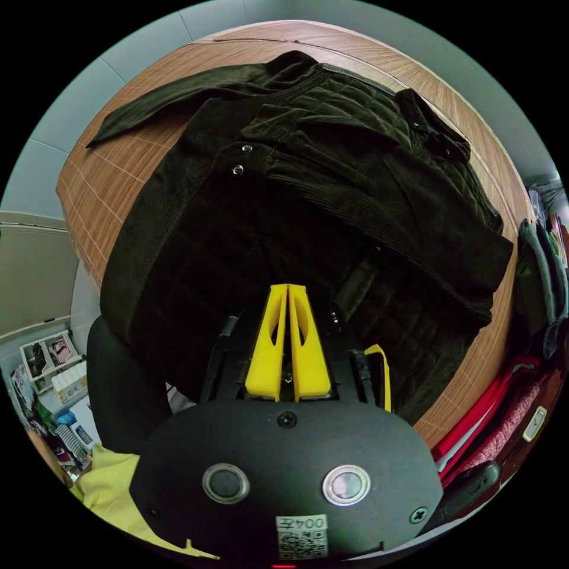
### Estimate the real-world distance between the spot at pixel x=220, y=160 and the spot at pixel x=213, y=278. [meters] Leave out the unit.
0.140

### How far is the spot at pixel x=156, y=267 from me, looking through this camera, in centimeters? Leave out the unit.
17.5

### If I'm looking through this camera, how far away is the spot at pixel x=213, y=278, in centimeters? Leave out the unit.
18.0

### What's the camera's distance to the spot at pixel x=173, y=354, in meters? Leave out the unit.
0.187

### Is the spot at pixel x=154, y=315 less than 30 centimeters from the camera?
yes

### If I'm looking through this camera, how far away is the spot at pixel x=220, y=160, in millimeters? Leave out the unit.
151

